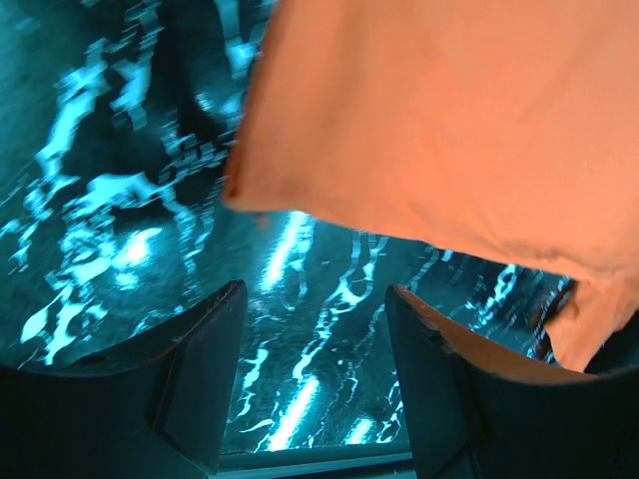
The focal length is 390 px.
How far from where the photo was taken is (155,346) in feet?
0.27

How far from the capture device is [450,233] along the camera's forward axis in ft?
0.84

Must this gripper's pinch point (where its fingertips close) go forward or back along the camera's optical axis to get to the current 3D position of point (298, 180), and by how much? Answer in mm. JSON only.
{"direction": "forward", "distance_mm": 37}

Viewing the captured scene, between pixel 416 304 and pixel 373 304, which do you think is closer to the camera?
pixel 416 304

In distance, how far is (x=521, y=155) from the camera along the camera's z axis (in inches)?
9.99

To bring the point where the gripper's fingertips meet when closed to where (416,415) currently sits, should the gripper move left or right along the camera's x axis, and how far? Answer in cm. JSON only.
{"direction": "right", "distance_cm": 2.9}

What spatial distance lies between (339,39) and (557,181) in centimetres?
21.5

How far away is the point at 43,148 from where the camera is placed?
0.14 m

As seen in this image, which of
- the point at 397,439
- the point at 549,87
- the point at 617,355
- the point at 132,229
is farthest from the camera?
the point at 617,355

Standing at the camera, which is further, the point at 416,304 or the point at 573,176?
the point at 573,176

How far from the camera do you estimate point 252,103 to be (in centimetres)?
16.2

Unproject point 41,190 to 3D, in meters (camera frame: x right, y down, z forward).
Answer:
(-0.102, -0.019, 0.140)

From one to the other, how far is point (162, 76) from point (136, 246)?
0.07 meters

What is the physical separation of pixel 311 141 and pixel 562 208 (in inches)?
9.38

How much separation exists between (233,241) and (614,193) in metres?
0.34

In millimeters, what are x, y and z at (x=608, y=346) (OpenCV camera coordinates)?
(391, 141, 523)

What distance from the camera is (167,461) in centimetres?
7.7

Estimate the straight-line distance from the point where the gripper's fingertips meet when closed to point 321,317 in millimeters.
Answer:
94

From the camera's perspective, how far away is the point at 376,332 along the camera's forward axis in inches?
10.73

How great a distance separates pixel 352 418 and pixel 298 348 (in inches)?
4.17

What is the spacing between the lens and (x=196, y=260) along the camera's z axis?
0.600 ft

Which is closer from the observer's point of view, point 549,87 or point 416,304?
point 416,304

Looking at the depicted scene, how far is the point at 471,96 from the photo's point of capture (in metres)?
0.21

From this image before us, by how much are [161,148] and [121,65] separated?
3.2 centimetres

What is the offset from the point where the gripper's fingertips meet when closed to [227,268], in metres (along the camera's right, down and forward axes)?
(-0.045, -0.007, 0.043)

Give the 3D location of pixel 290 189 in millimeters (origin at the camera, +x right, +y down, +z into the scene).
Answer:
(-15, -26, 186)

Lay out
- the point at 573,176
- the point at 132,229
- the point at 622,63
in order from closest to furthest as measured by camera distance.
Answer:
the point at 132,229 < the point at 622,63 < the point at 573,176
